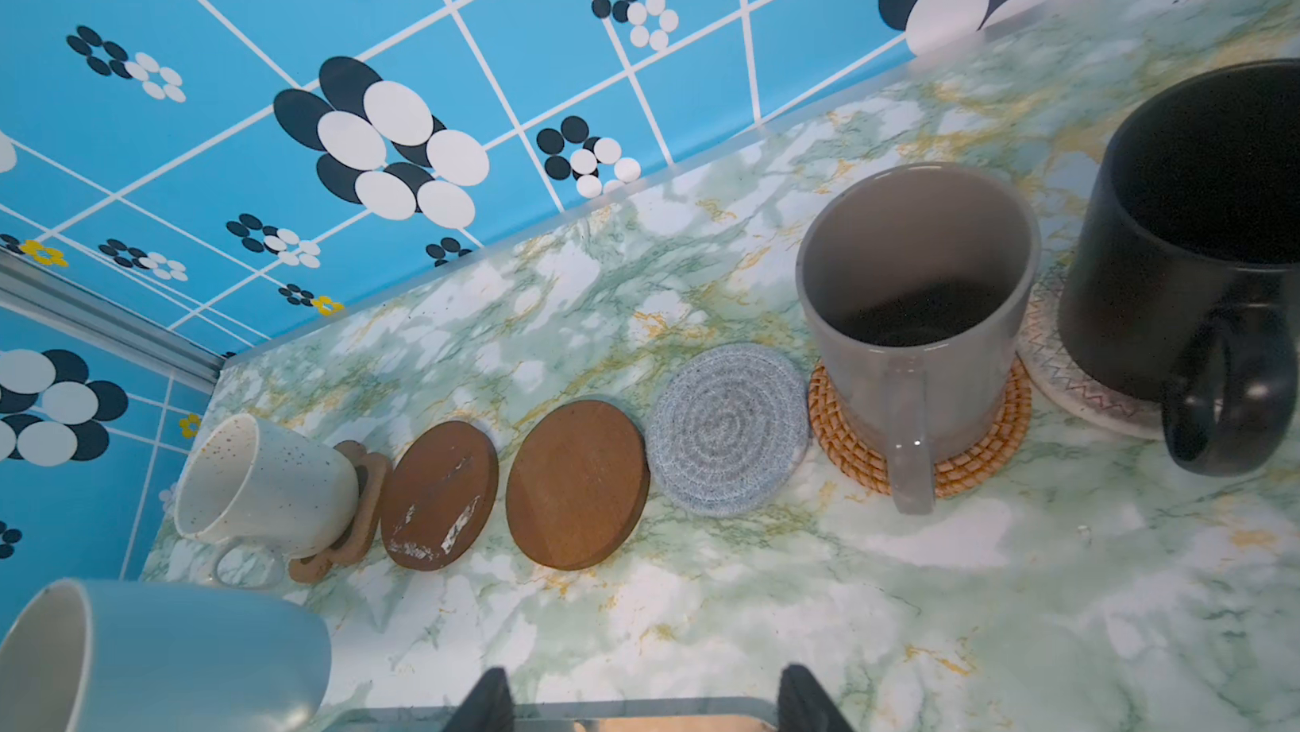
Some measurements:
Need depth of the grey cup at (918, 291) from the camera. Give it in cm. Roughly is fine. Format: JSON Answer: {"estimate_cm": 25}
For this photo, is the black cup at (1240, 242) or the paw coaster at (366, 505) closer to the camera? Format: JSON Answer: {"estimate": "black cup"}
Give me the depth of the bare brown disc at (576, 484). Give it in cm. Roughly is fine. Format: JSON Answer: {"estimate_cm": 35}
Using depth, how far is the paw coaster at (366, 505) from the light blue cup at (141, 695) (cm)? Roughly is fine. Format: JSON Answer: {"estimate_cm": 25}
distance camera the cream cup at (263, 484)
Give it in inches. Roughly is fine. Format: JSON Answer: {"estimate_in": 15}
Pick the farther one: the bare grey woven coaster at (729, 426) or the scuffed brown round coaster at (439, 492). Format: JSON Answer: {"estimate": "scuffed brown round coaster"}
